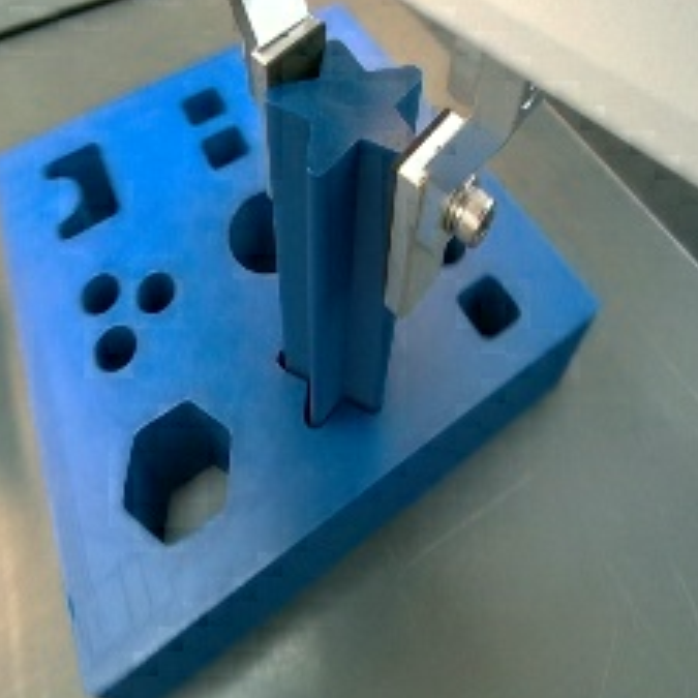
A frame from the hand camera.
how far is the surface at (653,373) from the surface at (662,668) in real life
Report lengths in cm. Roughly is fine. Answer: 11 cm
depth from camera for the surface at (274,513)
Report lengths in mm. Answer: 180 mm
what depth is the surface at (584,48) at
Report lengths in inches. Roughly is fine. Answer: 3 in
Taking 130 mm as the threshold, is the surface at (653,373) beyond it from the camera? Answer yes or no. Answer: Yes
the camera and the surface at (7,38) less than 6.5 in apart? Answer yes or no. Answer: No
